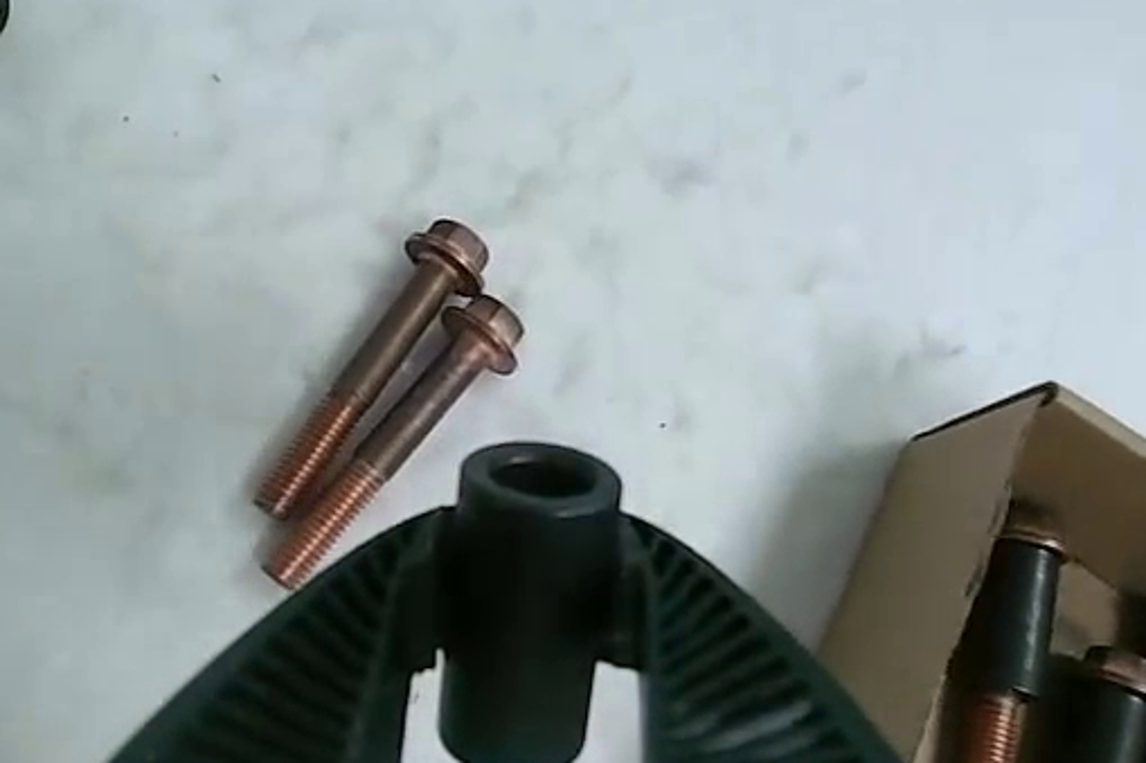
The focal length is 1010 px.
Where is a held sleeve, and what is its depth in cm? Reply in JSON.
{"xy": [539, 617], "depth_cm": 12.0}
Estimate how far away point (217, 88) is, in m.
0.23
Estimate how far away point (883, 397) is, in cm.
26.1
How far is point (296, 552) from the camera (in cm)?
20.1
